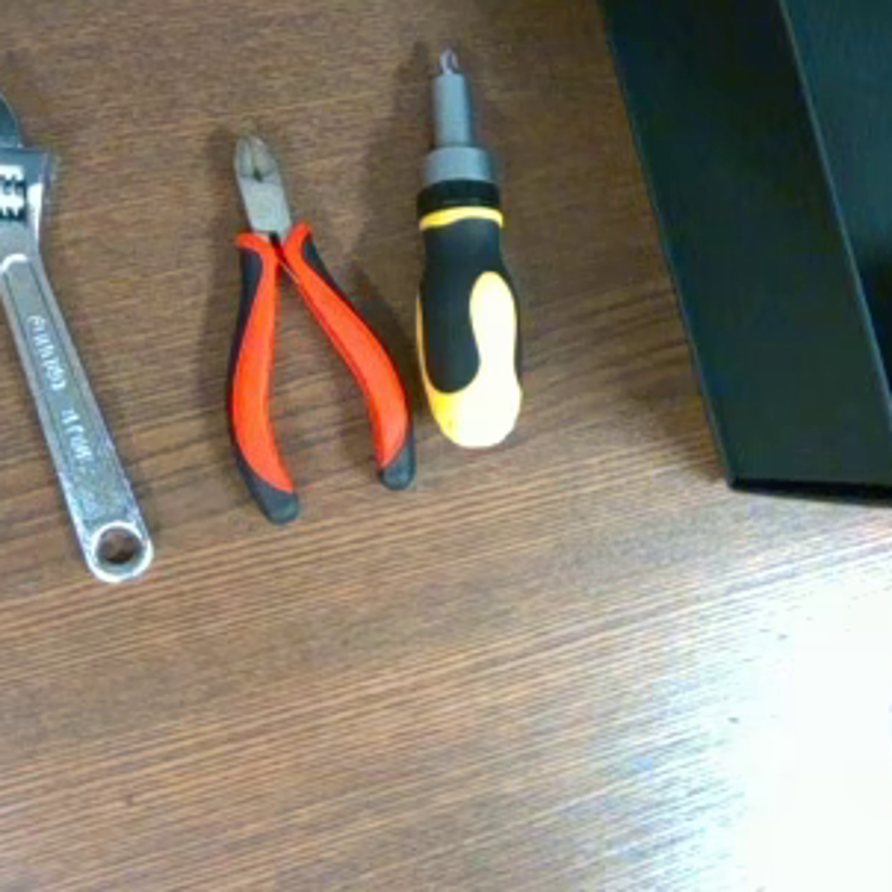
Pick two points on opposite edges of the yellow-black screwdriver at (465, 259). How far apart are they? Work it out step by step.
Real span ≈ 11.4 cm
Edges: (458, 68), (472, 446)
Span in pixels = √((472 − 458)² + (446 − 68)²) = 378 px
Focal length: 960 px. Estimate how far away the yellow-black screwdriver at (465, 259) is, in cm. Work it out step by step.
Depth = focal length × real span / span in pixels = 960 × 11.4 / 378 = 29.0 cm
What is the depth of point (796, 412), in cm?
26.7
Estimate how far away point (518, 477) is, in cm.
29.8
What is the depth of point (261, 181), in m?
0.278
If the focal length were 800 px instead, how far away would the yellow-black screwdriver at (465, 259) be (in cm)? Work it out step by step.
Depth = focal length × real span / span in pixels = 800 × 11.4 / 378 = 24.1 cm
